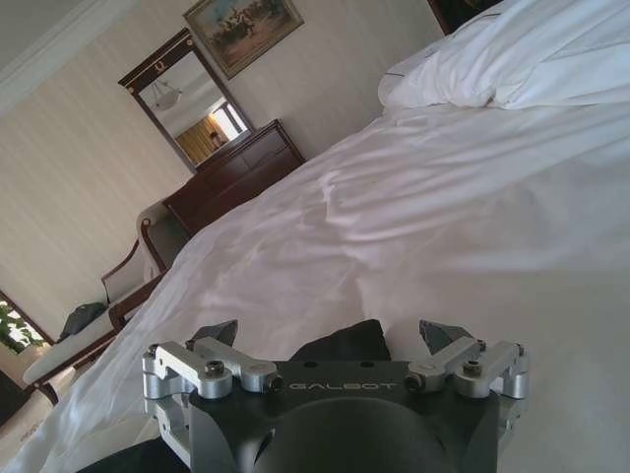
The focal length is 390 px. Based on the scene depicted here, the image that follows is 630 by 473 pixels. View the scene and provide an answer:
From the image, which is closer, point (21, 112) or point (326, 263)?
point (326, 263)

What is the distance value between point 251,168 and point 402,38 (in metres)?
1.702

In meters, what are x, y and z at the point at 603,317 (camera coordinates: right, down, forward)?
(0.161, 0.043, 0.210)

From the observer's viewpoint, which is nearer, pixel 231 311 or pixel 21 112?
pixel 231 311

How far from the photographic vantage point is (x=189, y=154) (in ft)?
11.401

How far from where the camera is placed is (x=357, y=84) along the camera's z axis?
11.056 feet

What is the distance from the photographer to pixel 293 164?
10.203 ft

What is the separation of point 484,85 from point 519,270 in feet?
1.506

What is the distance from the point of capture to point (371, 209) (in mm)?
602

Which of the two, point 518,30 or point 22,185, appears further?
point 22,185

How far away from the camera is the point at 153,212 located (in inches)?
117.82

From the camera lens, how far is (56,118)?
339.0 centimetres

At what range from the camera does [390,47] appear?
3.290 meters

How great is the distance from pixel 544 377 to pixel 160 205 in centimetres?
323.4

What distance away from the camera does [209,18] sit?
318.2 cm

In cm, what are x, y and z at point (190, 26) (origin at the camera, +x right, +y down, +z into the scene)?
(-100.7, -178.6, 319.3)

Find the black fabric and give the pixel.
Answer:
(340, 342)

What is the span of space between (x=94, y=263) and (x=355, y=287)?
398.8cm
